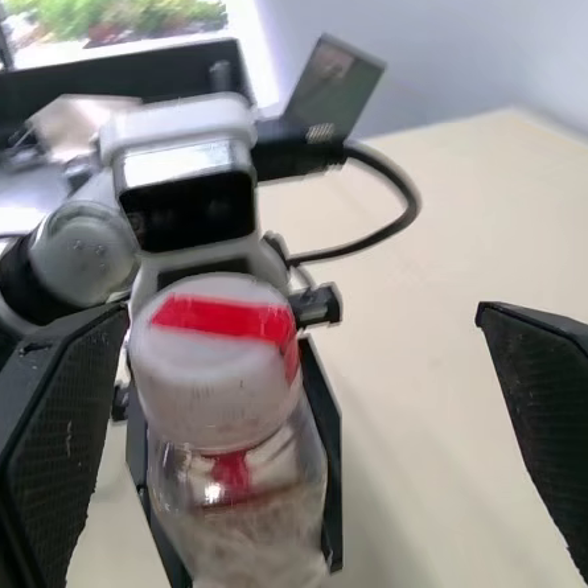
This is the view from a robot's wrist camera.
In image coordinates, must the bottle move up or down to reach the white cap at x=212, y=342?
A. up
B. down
A
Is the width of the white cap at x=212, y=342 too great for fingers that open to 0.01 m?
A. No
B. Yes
B
